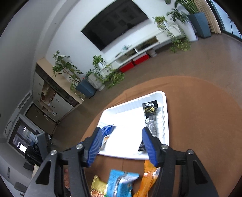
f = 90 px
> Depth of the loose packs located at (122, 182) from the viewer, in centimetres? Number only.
15.9
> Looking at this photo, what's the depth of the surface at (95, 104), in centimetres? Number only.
216.8
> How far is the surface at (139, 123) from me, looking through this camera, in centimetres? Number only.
31.5
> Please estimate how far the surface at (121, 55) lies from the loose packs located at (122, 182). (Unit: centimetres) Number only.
216.1
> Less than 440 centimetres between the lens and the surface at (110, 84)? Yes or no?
yes
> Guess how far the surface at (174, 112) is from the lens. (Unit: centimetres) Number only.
26.1
